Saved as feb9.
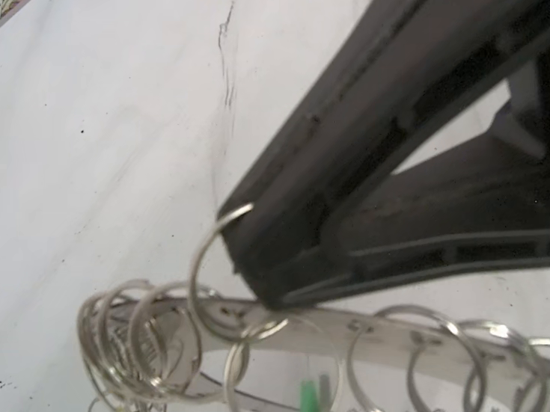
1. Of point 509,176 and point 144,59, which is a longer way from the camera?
point 144,59
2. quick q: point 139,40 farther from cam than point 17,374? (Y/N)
Y
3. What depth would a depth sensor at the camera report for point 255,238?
0.074 metres
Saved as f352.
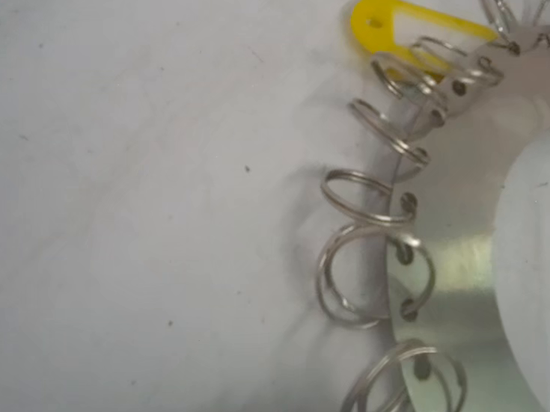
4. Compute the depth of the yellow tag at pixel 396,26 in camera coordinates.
0.137 metres
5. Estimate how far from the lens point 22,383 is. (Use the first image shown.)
0.297 metres
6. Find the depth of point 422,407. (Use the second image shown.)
0.111 metres
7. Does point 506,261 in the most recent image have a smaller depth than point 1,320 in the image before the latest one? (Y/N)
Y
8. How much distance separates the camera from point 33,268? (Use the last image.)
0.105 metres
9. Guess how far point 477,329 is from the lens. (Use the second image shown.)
0.118 metres
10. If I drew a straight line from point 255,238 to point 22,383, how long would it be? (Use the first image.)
0.274 metres
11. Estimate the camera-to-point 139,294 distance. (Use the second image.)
0.108 metres
